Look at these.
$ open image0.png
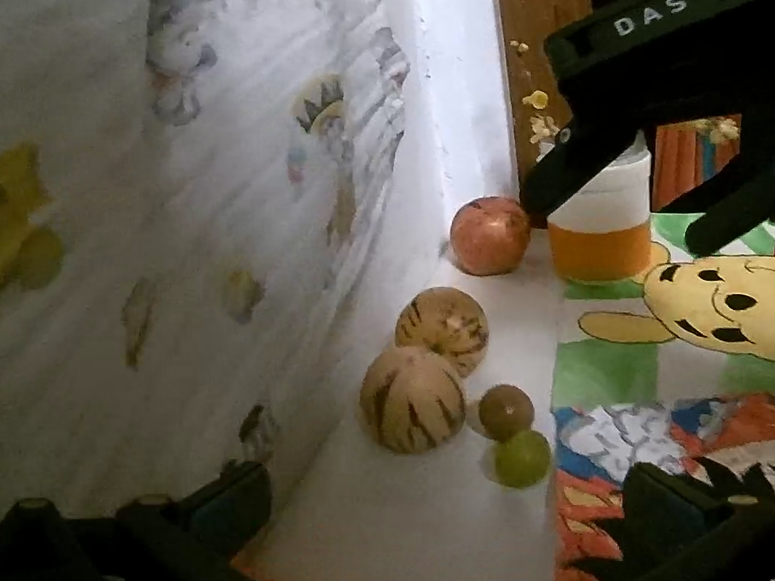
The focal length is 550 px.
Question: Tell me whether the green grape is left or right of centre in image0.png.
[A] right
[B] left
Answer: A

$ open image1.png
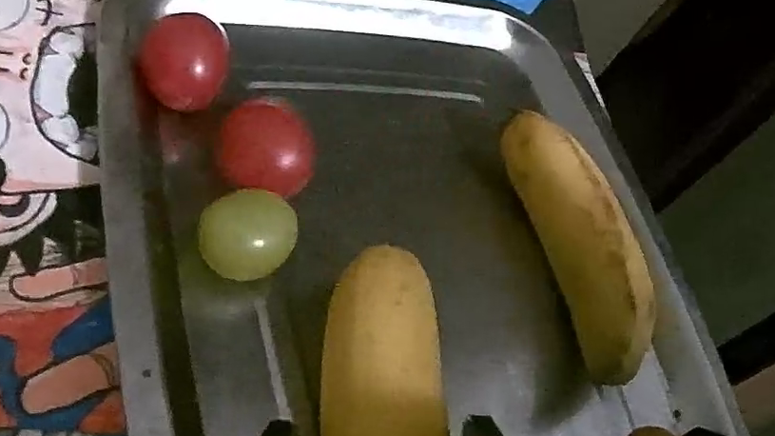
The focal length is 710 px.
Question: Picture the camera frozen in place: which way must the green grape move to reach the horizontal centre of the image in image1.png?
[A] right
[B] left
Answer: A

